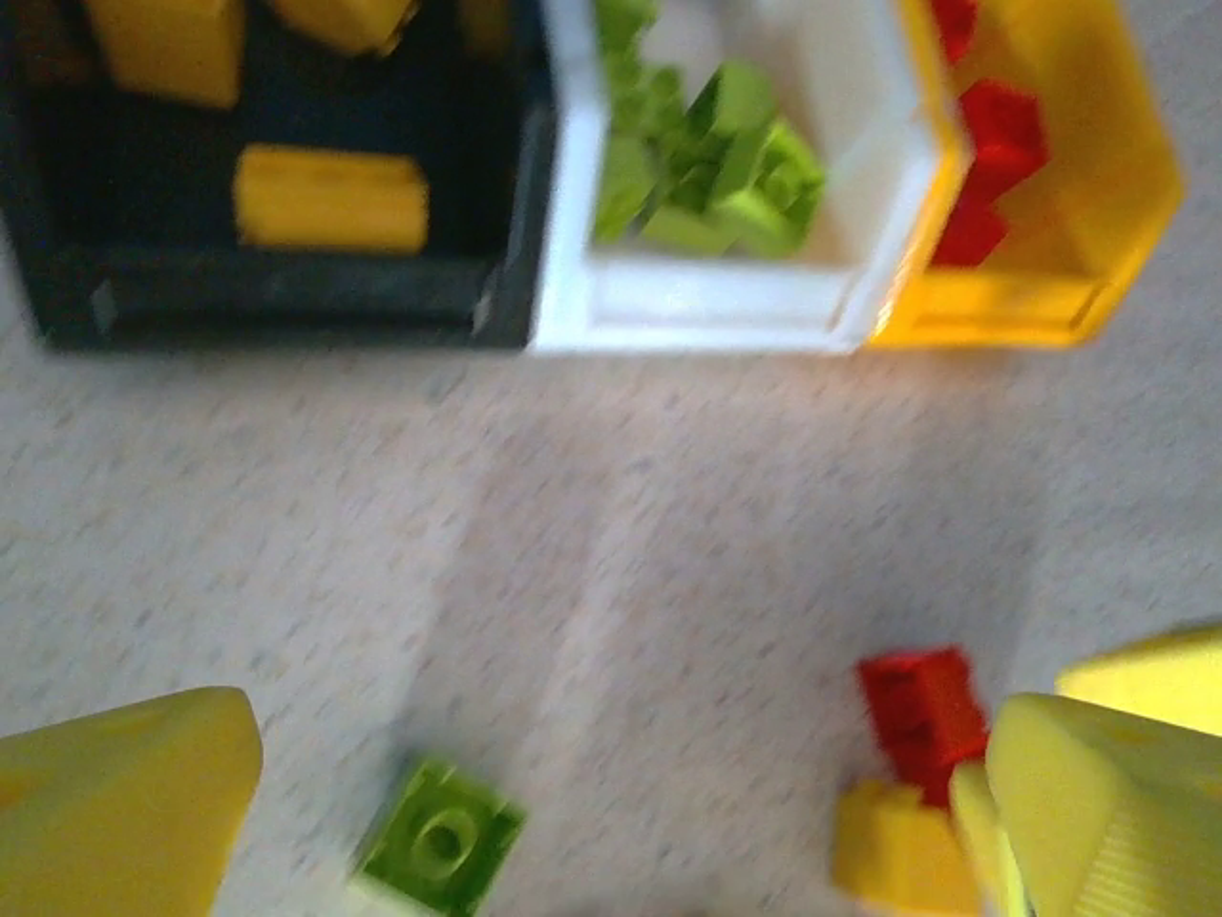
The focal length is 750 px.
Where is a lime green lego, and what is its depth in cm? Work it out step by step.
Location: (434, 858)
Endpoints: (389, 816), (493, 876)
Apparent size = √((493 − 389)² + (876 − 816)²) = 120 px
Real size ≈ 3.0 cm
Depth = focal length × real size ÷ apparent size = 750 × 3.0 ÷ 120 = 18.8 cm
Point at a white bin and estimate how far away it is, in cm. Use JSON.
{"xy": [837, 58], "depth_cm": 24.8}
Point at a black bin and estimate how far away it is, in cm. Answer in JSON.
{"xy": [117, 180], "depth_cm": 21.0}
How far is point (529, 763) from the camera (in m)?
0.21
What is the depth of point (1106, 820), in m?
0.07
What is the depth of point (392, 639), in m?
0.21
